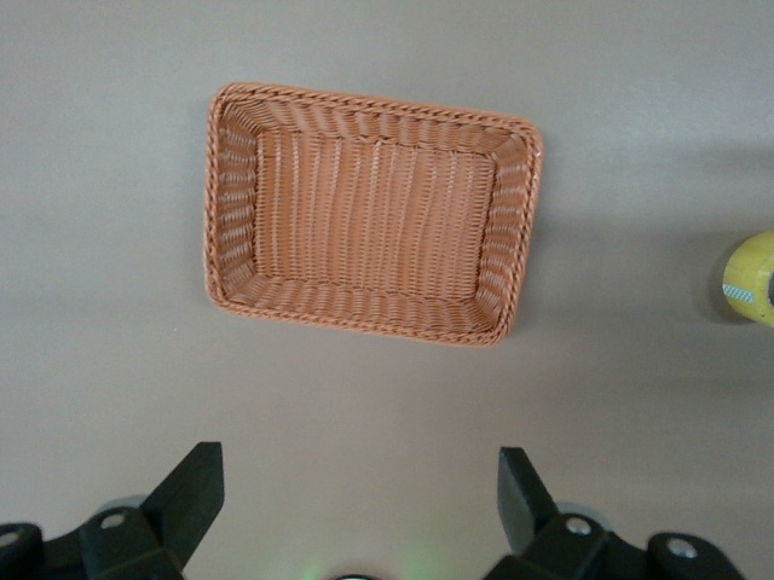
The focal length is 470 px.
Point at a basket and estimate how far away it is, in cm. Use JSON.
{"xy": [230, 193], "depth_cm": 51.6}
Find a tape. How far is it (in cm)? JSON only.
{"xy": [752, 280], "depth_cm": 51.2}
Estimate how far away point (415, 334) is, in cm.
51.9
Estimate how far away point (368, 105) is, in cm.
46.7
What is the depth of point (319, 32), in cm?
50.6
